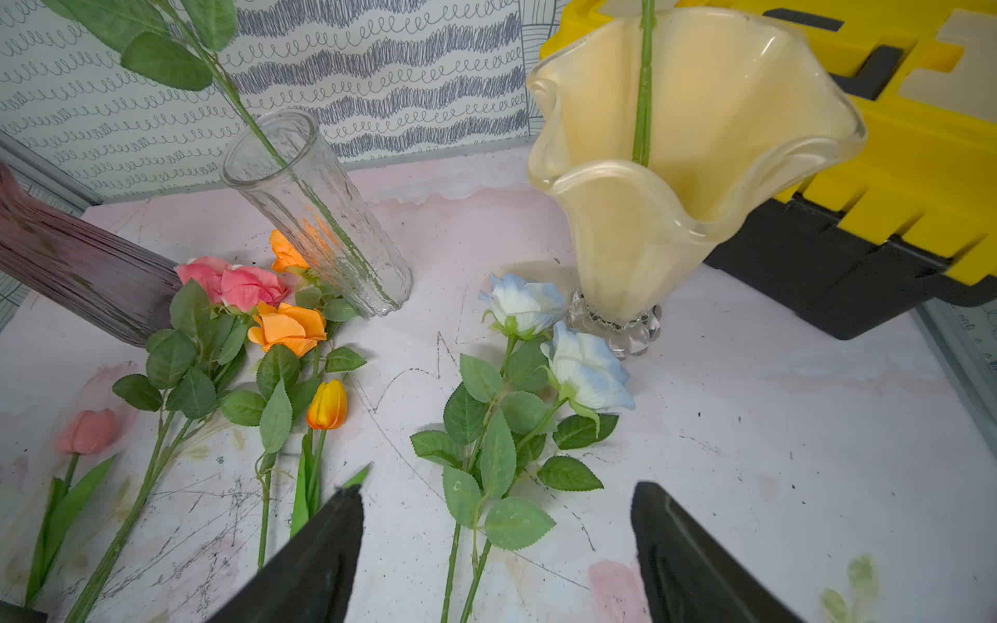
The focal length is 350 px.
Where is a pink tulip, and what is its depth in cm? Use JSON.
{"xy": [89, 431], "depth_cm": 36.3}
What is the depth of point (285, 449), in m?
0.356
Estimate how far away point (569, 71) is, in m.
0.196
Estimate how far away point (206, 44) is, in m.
0.248
